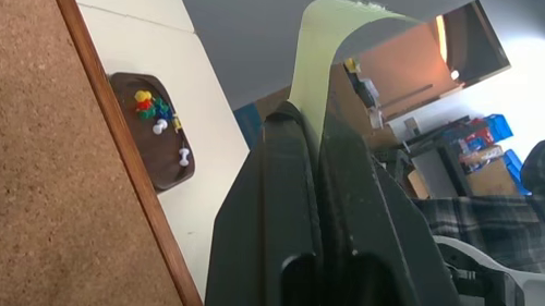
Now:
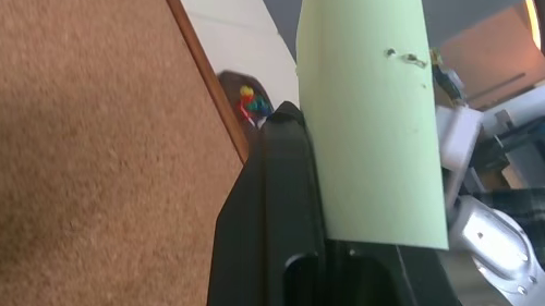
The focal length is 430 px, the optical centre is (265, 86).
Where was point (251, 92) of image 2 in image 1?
[148, 96]
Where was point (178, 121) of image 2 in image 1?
[47, 139]
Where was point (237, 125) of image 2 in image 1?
[130, 139]
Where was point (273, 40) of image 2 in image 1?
[186, 41]
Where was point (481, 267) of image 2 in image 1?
hidden
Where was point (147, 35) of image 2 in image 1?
[15, 29]
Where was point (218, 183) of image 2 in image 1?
[96, 215]
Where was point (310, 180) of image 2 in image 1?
on the gripper
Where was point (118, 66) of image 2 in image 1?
out of view
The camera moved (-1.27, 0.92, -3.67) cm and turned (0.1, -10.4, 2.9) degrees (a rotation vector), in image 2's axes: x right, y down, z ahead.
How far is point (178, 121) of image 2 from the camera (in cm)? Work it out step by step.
Match in image 1: (47, 139)
Lens distortion: small
Corrected for the turn = (47, 139) rotated by (-0.1, 10.4, -2.9) degrees = (140, 144)
Shift in x = 140 - 178 = -38 px
Pixels from centre = 140 - 265 = -125 px
Depth = (focal length * move right - pixels from centre * move ahead) / shift = (430 * (-1.27) - (-125) * (-3.67)) / (-38) = (-546.1 - 458.75) / (-38) = -1004.85 / (-38) = 26.4 cm
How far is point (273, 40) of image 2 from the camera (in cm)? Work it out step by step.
Match in image 1: (186, 41)
Lens distortion: small
Corrected for the turn = (186, 41) rotated by (-0.1, 10.4, -2.9) degrees = (263, 45)
Shift in x = 263 - 273 = -10 px
Pixels from centre = 263 - 265 = -2 px
Depth = (focal length * move right - pixels from centre * move ahead) / shift = (430 * (-1.27) - (-2) * (-3.67)) / (-10) = (-546.1 - 7.34) / (-10) = -553.44 / (-10) = 55.3 cm
